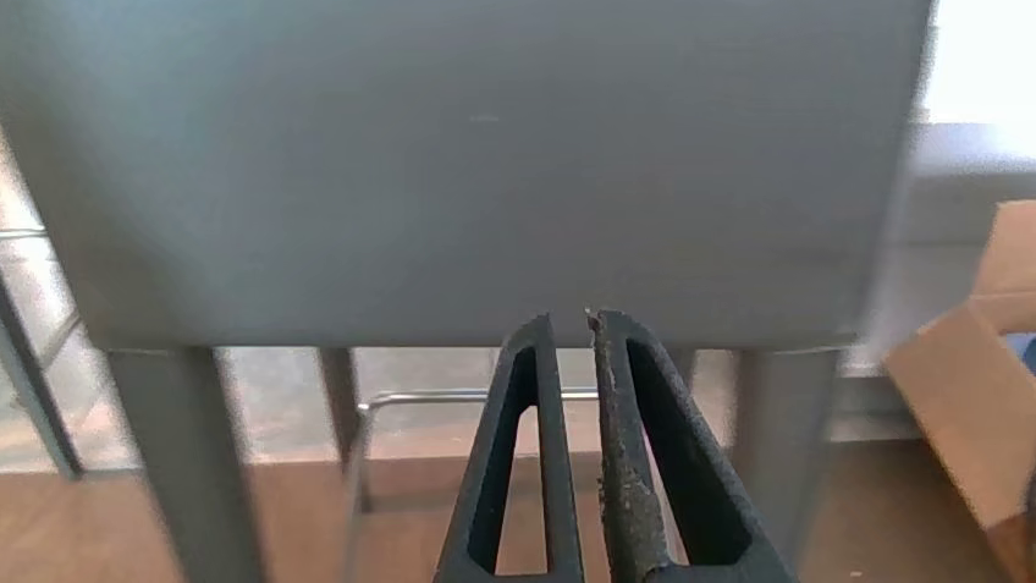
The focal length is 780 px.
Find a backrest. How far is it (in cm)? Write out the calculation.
Pixel: (390, 130)
Opposite edges: (9, 133), (902, 133)
Size in the image = 902 - 9 = 893 px
Real size ≈ 34.2 cm
Distance from the camera = focal length * real size / size in the image = 780 * 34.2 / 893 = 29.9 cm
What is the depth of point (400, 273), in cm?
33.4
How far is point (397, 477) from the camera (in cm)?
102.3
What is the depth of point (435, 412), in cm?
112.2
